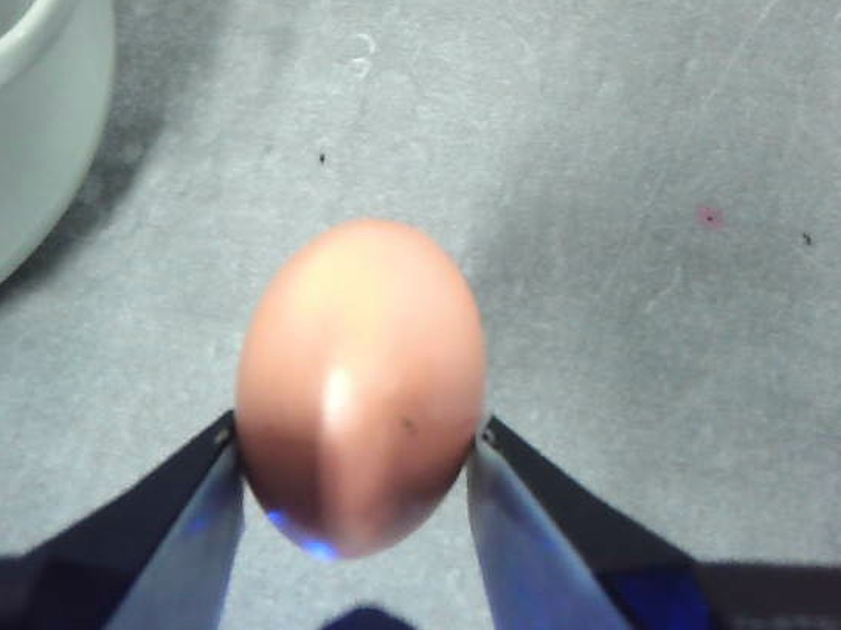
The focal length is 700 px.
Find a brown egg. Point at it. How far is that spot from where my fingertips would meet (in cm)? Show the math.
Where the fingertips would meet: pixel (356, 427), depth ≈ 13.4 cm
Brown egg: pixel (363, 368), depth ≈ 10.2 cm
Ahead = object depth - fingertip depth = 10.2 - 13.4 = -3.2 cm
Right of the fingertips ≈ 0.1 cm
Down from the fingertips ≈ -1.5 cm
Distance = √(ahead² + right² + down²) = √((-3.2)² + 0.1² + (-1.5)²) = 3.5 cm
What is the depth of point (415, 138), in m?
0.301
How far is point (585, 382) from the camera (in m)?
0.270
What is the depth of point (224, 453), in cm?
10.8
